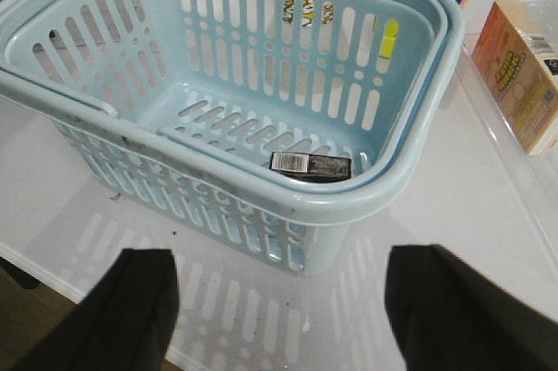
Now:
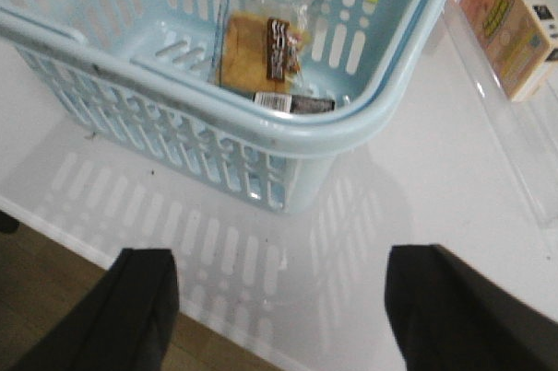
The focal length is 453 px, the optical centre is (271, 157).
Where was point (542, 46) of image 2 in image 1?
[556, 100]
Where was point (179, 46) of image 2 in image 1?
[200, 105]
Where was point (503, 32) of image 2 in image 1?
[516, 86]
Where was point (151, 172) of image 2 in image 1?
[173, 233]
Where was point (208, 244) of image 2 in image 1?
[229, 305]
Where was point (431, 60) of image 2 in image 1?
[446, 113]
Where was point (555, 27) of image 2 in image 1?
out of view
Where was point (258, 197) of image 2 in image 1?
[278, 258]
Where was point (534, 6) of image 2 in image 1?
[545, 61]
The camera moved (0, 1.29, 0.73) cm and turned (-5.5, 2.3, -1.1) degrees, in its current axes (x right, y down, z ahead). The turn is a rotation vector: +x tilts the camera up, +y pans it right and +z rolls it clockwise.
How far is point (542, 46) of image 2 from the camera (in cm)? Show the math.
In image 1: (556, 100)
Lens distortion: small
Corrected for the turn = (556, 100) rotated by (5.5, -2.3, 1.1) degrees = (537, 62)
Disparity in y = 62 − 46 = 16 px
Pixels from centre = 62 − 157 = -95 px
Depth = (focal length × move down − pixels from centre × move ahead) ÷ disparity = (453 × 1.29 − (-95) × 0.73) ÷ 16 = (584.37 − (-69.35)) ÷ 16 = 653.72 ÷ 16 = 40.9 cm
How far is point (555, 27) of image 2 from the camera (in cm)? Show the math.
In image 1: out of view, so can't triangulate
Depth by eye ≈ 41.7 cm
